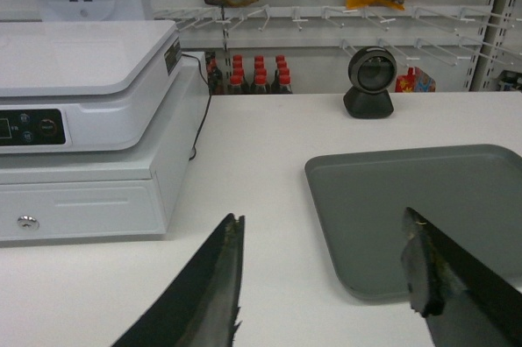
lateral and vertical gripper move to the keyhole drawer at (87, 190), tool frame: 22 cm left, 16 cm down.
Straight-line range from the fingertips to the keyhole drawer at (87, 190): 35 cm.
